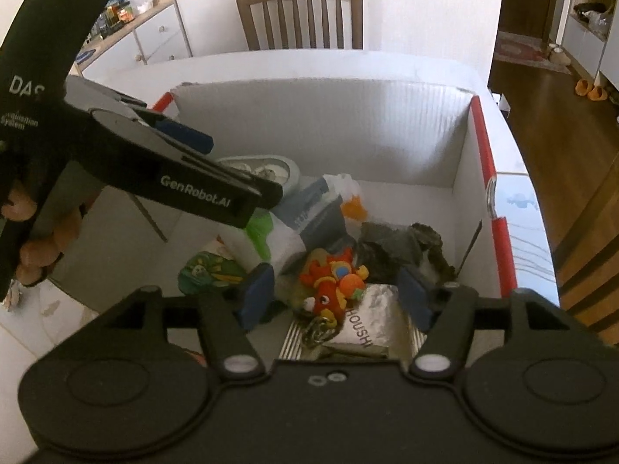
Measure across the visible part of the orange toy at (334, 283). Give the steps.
Physical size ≈ 3.7 cm
Edges: (309, 265), (357, 300)
Apparent size = √((357 − 309)² + (300 − 265)²) = 59 px
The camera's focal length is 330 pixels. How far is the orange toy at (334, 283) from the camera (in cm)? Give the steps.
Depth = focal length × physical size ÷ apparent size = 330 × 3.7 ÷ 59 = 20.7 cm
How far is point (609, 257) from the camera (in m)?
0.381
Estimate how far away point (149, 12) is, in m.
0.956
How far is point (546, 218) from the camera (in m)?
1.168
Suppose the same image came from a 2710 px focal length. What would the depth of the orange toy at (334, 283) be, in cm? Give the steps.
Depth = focal length × physical size ÷ apparent size = 2710 × 3.7 ÷ 59 = 169.9 cm
